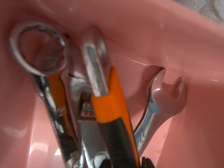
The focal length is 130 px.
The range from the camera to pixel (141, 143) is 4.5 inches.
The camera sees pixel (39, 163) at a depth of 4.8 inches.
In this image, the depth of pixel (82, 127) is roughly 3.8 inches.
